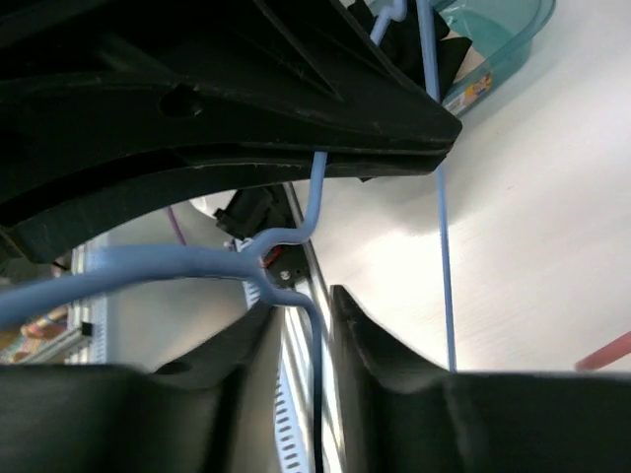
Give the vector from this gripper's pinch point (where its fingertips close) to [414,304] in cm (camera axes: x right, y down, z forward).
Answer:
(12.7, 6.1, 33.3)

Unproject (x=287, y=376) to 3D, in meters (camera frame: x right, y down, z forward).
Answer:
(-0.039, 0.188, 0.530)

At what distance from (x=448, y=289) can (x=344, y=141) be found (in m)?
0.40

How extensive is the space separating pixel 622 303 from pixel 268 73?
436 millimetres

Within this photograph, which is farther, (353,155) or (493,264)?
(493,264)

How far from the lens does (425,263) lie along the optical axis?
49.5 cm

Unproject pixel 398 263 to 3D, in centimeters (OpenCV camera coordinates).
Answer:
(11.1, 3.1, 51.3)

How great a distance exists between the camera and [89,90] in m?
0.07

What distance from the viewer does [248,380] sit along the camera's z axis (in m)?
0.09

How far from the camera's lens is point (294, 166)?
0.364ft

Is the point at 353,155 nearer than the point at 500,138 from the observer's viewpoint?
Yes

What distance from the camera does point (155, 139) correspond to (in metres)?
0.09

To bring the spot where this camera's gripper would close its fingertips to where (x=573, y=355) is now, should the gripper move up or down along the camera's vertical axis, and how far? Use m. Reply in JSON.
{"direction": "down", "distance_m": 0.096}

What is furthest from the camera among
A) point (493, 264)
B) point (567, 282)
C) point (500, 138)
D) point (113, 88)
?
point (500, 138)

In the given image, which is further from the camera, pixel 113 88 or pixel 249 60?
pixel 249 60

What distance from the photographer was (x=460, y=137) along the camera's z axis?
1.757 ft

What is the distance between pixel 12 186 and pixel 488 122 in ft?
1.82

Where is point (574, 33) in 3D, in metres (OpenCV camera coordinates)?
(0.345, -0.276, 0.509)

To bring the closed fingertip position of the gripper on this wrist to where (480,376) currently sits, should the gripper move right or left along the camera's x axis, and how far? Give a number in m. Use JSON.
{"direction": "right", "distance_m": 0.019}

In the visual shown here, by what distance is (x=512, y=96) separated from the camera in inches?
20.47

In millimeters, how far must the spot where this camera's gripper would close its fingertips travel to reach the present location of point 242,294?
495

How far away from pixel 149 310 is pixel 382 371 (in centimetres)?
73.6

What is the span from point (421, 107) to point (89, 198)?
0.09 m

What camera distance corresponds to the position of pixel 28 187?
3.07 inches

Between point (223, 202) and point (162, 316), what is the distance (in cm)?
31.2

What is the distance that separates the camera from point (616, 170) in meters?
0.42

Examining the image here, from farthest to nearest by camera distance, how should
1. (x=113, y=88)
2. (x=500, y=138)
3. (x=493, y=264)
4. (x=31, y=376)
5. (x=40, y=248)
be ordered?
(x=500, y=138)
(x=493, y=264)
(x=40, y=248)
(x=113, y=88)
(x=31, y=376)
